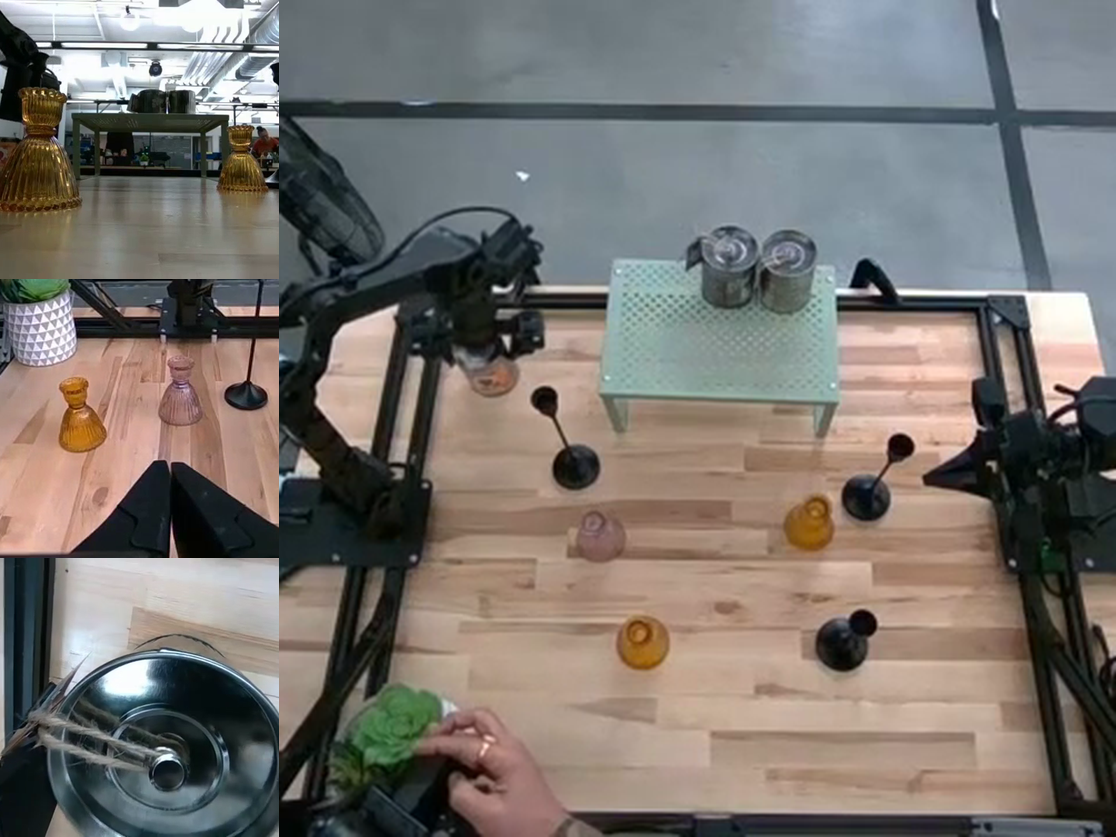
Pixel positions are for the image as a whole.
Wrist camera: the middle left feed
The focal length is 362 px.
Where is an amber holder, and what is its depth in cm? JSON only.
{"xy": [78, 418], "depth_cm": 50.8}
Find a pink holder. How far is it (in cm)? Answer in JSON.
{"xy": [180, 393], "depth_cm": 54.9}
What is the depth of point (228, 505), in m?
0.07
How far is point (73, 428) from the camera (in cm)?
51.0
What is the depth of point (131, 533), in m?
0.06
